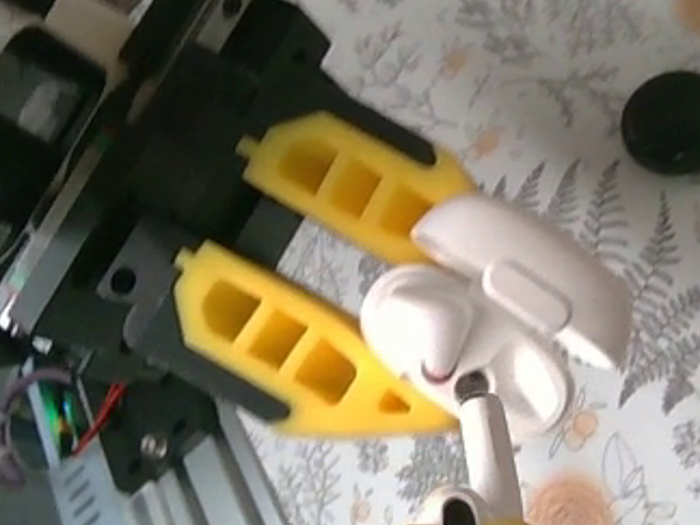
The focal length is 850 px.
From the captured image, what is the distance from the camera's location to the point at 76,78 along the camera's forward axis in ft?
0.503

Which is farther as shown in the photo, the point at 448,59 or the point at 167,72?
the point at 448,59

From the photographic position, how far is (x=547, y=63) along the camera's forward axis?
425 millimetres

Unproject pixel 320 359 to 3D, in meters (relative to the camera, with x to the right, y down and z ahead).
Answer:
(-0.005, 0.019, 0.172)

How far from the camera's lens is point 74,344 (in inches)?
7.54

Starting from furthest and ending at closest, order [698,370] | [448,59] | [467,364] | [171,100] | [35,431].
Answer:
[35,431], [448,59], [698,370], [171,100], [467,364]

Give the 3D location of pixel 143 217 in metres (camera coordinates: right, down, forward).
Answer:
(-0.042, -0.009, 0.179)

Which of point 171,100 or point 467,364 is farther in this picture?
point 171,100

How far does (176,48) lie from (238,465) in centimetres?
30.5

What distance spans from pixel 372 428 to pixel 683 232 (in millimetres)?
237

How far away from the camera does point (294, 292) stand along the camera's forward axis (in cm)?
17.2

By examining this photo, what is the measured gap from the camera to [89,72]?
154 millimetres

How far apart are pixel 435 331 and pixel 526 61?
31.3cm

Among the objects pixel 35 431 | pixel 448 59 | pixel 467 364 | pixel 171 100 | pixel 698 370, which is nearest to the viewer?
pixel 467 364

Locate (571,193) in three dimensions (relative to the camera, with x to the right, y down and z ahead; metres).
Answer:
(0.105, -0.033, 0.391)

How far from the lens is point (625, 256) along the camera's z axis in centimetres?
36.6

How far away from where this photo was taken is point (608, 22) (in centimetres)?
41.2

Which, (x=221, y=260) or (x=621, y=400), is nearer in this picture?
(x=221, y=260)

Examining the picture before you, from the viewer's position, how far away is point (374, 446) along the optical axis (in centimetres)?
40.6

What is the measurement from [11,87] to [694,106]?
0.296 metres

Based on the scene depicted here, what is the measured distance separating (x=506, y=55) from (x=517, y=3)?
0.032 meters

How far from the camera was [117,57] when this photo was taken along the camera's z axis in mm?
188

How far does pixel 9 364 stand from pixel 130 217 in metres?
0.335
